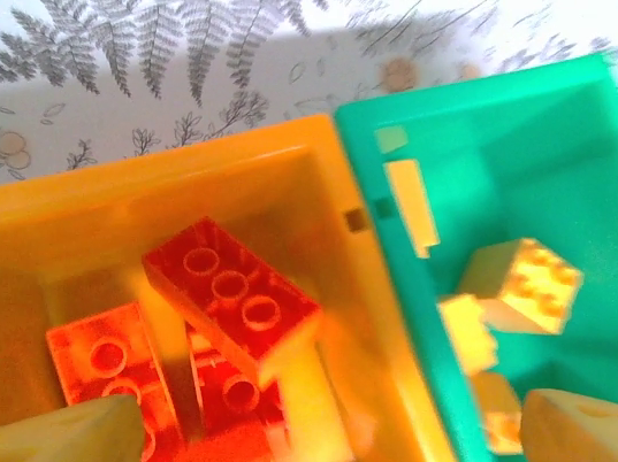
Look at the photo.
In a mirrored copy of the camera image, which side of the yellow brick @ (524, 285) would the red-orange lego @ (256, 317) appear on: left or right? Right
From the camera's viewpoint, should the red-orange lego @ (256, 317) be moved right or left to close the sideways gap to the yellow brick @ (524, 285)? Right
